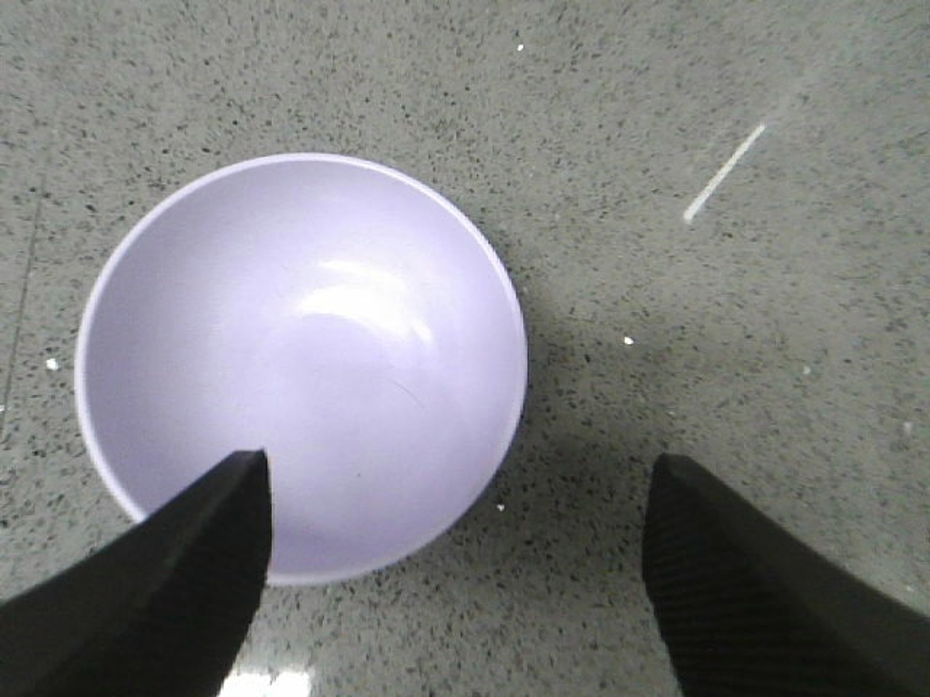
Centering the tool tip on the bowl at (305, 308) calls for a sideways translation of 5.7 centimeters left.
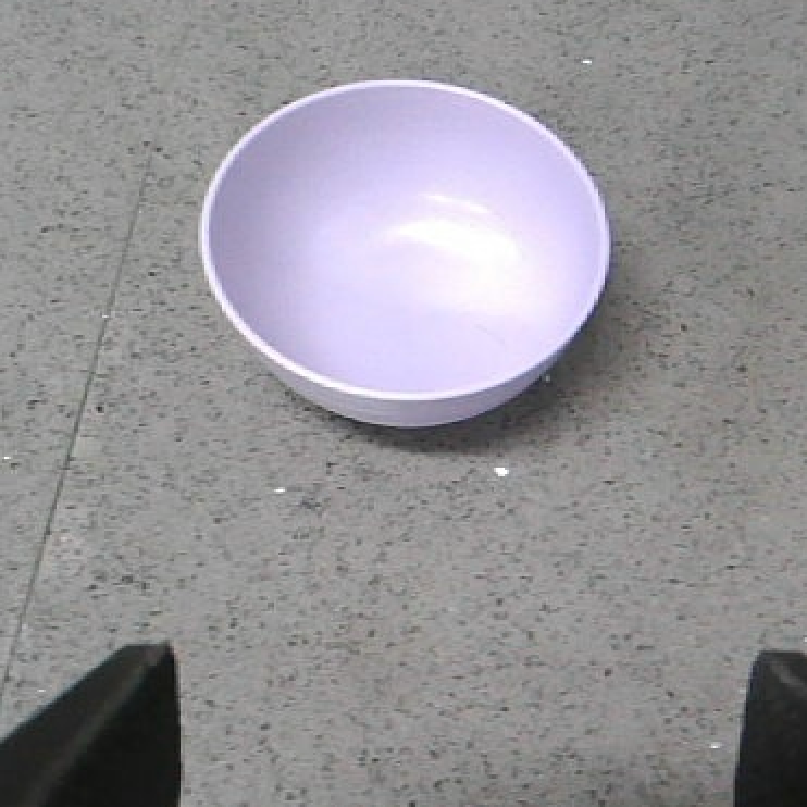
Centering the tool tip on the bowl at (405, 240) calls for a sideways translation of 2.0 centimeters left.
